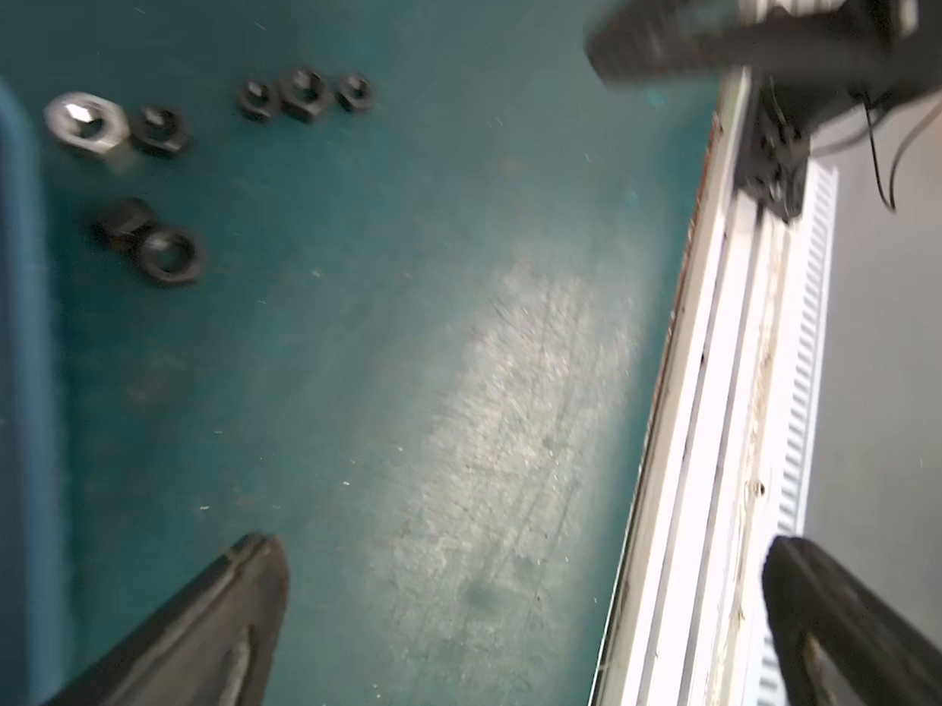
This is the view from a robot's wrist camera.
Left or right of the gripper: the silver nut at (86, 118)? Left.
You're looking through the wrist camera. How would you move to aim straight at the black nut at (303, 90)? 11.5 centimeters left, 5.0 centimeters up.
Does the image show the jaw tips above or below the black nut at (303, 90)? Below.
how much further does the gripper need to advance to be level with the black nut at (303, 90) Roughly 21.4 centimeters.
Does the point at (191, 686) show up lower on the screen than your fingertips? Yes.
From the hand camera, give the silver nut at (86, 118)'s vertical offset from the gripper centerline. 4.6 centimeters up.
